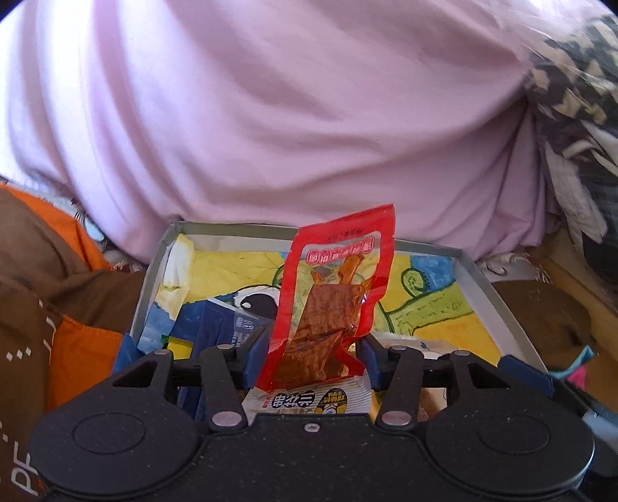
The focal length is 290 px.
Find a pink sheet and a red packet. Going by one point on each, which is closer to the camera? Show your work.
Pink sheet: at (299, 112), depth ≈ 24.9 cm
Red packet: at (338, 262), depth ≈ 14.4 cm
Compare the depths: 14.4 < 24.9
Closer: red packet
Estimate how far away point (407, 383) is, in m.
0.078
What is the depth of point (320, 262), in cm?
14.4
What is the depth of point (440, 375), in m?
0.096
